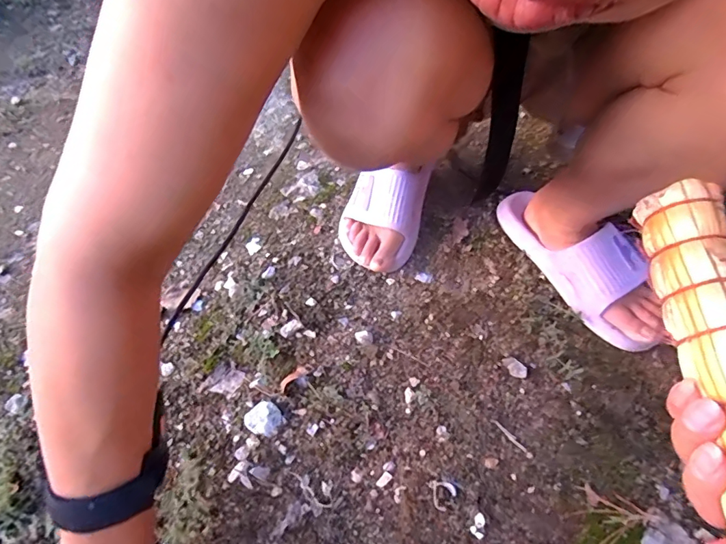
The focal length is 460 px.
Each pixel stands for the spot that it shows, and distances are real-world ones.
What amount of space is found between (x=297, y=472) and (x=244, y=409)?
94 mm

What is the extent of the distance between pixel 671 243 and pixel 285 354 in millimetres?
423

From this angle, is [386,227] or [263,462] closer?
[263,462]

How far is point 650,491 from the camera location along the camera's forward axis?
0.440 m

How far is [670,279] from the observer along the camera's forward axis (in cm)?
23.3

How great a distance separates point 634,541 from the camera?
0.415 m

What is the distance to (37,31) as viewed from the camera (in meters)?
1.229

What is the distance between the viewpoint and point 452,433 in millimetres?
488

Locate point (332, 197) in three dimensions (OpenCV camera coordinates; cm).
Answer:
(-4.9, -11.7, 71.5)

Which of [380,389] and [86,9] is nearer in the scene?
[380,389]

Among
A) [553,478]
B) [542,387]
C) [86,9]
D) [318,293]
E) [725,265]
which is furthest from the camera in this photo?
[86,9]

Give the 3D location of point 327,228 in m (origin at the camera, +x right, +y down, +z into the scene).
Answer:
(-0.053, -0.065, 0.677)

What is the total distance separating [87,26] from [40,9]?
0.624 ft

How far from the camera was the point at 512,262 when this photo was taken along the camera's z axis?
0.617 metres

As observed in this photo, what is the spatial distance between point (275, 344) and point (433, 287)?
0.711 ft

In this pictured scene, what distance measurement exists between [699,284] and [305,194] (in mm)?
575

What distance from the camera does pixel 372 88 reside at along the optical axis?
238 mm

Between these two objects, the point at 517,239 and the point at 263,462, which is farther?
the point at 517,239

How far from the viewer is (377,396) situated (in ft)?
1.698

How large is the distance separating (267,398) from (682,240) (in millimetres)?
430

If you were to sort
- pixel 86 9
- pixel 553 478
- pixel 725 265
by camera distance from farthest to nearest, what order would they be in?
pixel 86 9
pixel 553 478
pixel 725 265

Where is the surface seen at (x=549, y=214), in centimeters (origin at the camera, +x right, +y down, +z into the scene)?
(22.7, -6.9, 55.3)

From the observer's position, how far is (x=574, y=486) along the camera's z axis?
1.475ft
